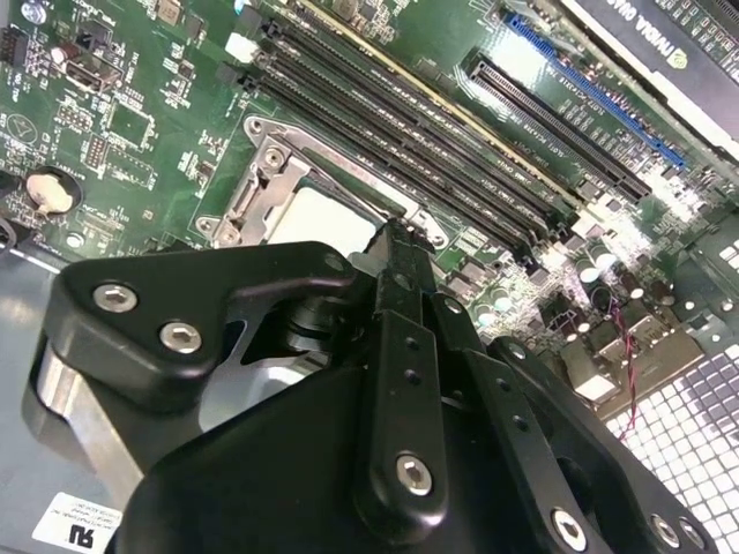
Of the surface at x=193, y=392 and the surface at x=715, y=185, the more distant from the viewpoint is the surface at x=715, y=185.
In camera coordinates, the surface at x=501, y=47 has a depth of 16.5 cm.
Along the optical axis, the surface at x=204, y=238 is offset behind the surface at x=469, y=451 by 14.0 cm.
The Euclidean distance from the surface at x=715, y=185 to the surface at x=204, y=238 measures 22.6 cm.
